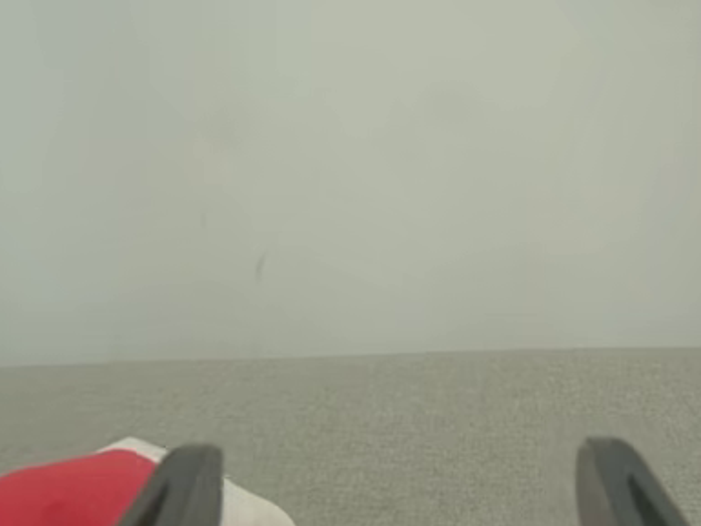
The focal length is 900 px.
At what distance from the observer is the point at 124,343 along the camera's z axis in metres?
0.614

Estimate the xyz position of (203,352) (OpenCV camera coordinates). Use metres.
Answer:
(-0.098, 0.061, 0.606)

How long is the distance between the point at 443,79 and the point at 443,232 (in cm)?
8.9

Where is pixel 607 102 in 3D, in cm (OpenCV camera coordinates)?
(14.3, -8.9, 50.6)

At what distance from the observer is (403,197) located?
0.546m

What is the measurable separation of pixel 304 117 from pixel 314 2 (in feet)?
0.207

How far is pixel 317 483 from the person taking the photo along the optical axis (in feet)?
1.021

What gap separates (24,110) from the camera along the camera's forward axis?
0.573 metres

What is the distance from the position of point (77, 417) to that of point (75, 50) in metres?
0.257

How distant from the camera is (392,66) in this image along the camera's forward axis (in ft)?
1.715

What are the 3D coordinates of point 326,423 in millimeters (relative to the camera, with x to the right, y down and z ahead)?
(-10, 65, 357)

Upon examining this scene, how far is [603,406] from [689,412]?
3.3 cm

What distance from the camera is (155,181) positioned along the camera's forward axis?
0.573 m

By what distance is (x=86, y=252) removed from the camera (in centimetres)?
59.7

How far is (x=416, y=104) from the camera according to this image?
527 mm

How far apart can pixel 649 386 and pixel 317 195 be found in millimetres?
258

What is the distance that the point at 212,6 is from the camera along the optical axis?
20.90 inches
